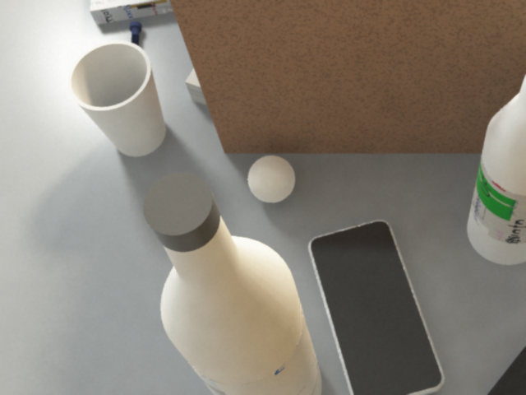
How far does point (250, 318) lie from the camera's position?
38.7 centimetres

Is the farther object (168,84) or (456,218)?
(168,84)

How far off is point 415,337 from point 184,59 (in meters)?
0.351

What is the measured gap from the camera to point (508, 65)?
21.46 inches

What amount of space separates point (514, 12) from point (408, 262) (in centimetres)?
21.3

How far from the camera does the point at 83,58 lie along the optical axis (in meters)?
0.648

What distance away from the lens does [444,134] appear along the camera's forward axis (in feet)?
2.070

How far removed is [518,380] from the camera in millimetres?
550

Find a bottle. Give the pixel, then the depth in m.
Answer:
(228, 298), 0.374 m

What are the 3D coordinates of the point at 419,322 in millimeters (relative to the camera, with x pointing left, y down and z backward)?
(-119, 95, -582)

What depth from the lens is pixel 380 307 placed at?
59.2 centimetres

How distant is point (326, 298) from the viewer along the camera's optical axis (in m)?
0.602

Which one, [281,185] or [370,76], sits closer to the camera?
[370,76]

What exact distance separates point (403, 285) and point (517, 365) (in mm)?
101

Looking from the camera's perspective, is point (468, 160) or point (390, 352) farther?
point (468, 160)

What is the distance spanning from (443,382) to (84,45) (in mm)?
477

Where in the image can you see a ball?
(271, 178)

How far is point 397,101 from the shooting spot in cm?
59.6

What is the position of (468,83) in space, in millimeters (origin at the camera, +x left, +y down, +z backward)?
(-153, -85, -568)
